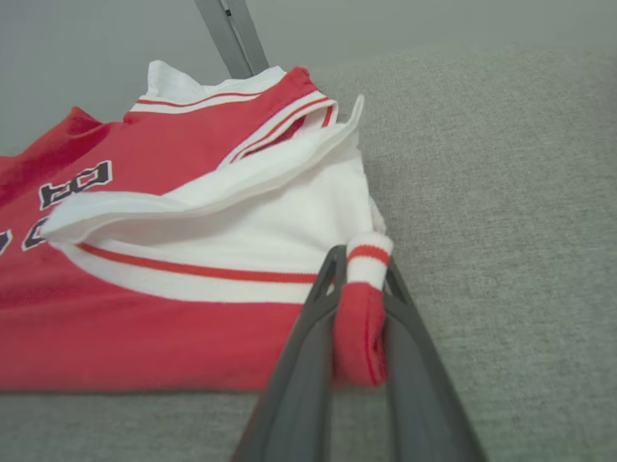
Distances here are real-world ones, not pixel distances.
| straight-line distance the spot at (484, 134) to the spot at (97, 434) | 21.3 centimetres |
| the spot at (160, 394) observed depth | 12.0 centimetres |
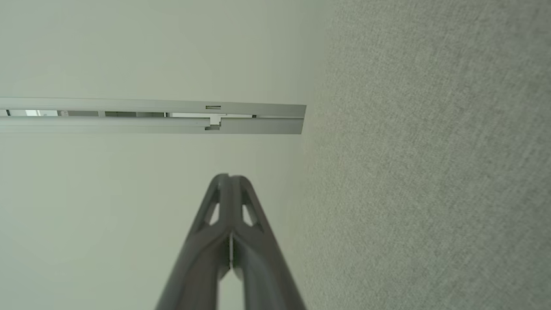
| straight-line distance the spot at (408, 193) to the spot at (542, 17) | 11.5 centimetres |
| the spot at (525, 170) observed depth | 15.0 centimetres |
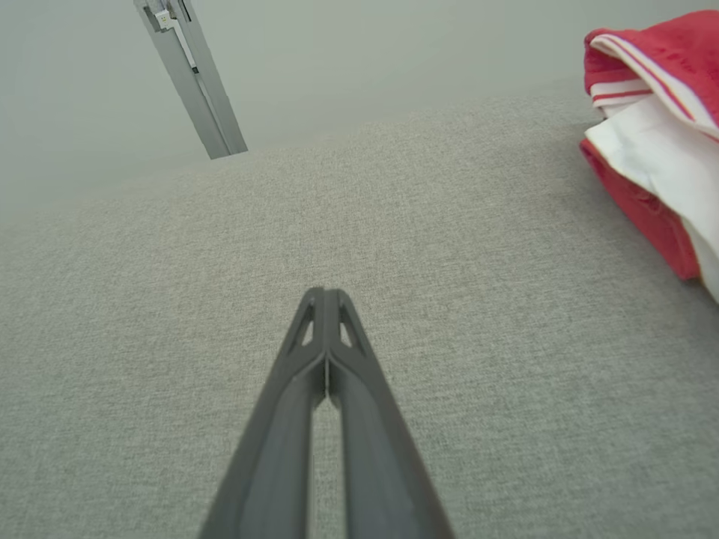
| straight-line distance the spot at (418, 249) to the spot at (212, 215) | 16.9 centimetres |
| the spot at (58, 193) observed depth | 66.8 centimetres |
